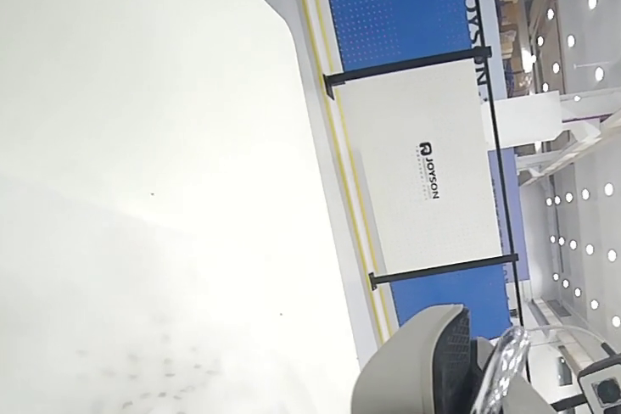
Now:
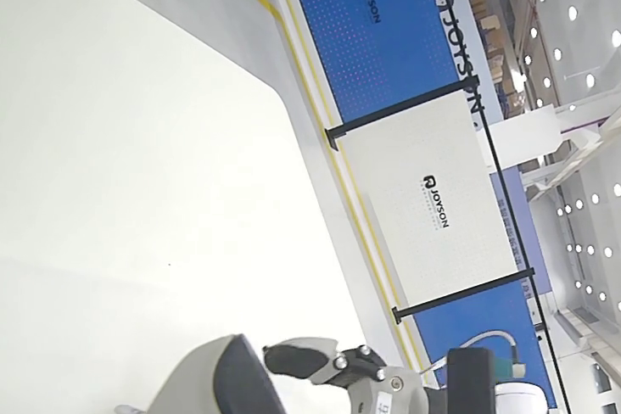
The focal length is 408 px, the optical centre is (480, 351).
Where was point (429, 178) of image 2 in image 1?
[426, 145]
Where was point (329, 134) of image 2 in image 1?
[327, 80]
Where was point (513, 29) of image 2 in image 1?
[530, 6]
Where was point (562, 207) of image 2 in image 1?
[552, 197]
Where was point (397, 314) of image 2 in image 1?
[373, 280]
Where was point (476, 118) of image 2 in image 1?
[482, 91]
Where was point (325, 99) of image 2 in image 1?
[328, 43]
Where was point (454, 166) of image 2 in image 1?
[452, 137]
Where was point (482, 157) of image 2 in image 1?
[483, 132]
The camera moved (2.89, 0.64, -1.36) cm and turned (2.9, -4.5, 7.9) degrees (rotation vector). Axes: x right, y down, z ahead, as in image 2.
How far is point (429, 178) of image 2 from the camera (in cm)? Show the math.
Match in image 1: (426, 145)
Lens distortion: small
With the camera's turn undone = (426, 145) rotated by (-2.9, 4.5, -7.9) degrees = (434, 179)
Shift in x = 434 - 429 = 5 px, too small to triangulate
Depth: about 309.0 cm
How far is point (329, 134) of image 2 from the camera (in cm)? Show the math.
Match in image 1: (327, 80)
Lens distortion: too large to triangulate
Depth: about 298.8 cm
